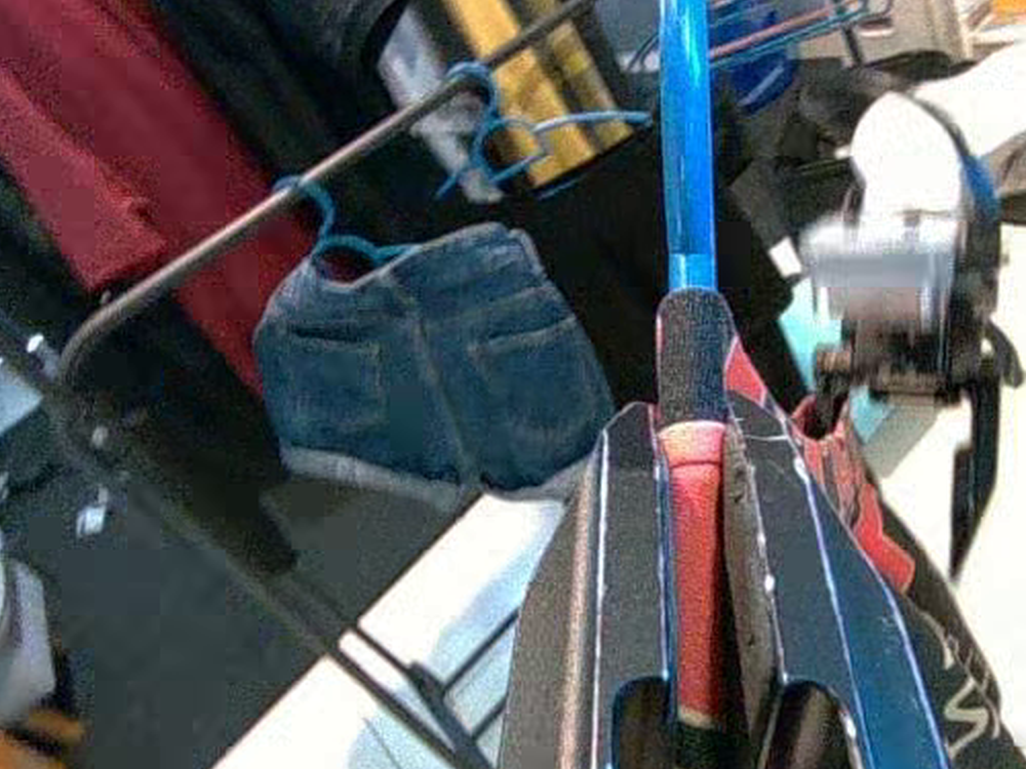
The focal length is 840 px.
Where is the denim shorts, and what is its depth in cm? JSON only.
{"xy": [425, 353], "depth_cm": 83.7}
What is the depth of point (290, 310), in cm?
82.1
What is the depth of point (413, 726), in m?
0.85
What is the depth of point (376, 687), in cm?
82.3
